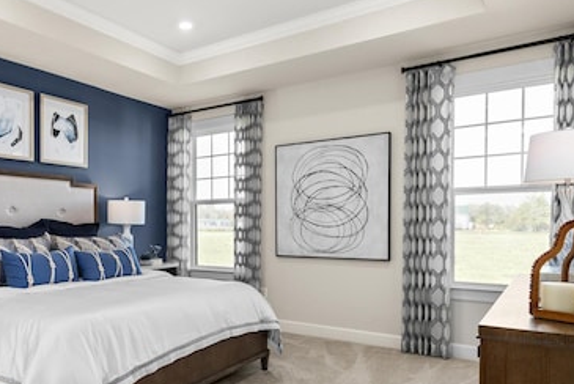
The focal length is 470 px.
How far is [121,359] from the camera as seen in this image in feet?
7.71

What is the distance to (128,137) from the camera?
5.43 m

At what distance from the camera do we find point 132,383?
2.38 meters

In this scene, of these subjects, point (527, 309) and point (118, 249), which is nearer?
point (527, 309)

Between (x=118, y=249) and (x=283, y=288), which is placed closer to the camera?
(x=118, y=249)

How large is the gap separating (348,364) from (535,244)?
1818mm

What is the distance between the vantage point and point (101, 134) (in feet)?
16.7

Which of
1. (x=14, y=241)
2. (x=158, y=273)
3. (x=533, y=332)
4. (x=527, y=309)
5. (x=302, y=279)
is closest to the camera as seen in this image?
(x=533, y=332)

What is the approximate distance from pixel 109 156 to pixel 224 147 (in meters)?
1.41

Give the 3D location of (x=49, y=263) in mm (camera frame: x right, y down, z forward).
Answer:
(-1811, 542, 3357)

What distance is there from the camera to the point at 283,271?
5.23 metres

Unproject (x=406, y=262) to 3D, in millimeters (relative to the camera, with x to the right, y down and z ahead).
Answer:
(1066, 655, 4524)

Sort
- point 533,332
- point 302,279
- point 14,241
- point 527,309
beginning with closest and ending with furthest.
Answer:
point 533,332
point 527,309
point 14,241
point 302,279

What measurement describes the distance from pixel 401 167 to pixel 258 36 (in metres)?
1.82

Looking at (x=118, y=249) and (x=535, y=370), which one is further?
(x=118, y=249)

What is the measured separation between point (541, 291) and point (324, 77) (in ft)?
12.5

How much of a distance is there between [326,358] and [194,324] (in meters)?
1.68

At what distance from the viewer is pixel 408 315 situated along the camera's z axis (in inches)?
176

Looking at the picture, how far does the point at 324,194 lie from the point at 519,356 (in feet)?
12.0

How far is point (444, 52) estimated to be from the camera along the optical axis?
14.7ft

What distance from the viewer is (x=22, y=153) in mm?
4200

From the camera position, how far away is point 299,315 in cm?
511

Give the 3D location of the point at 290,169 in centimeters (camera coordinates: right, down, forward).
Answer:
(1, -24, 520)
